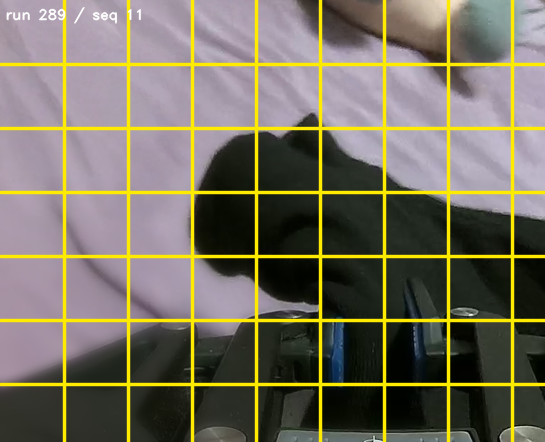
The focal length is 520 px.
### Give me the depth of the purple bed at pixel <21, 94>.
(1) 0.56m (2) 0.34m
2

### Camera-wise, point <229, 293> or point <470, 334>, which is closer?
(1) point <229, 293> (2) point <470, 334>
2

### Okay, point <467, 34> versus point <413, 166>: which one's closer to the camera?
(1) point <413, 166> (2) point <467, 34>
1

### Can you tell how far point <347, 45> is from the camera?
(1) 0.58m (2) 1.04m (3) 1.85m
1

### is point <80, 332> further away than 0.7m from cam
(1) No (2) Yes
1

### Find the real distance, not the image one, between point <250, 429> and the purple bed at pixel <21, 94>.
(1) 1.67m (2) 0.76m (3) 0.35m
3

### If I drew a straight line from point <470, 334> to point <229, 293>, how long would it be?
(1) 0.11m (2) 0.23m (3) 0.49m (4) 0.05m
2

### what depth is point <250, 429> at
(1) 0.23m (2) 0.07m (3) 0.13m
2

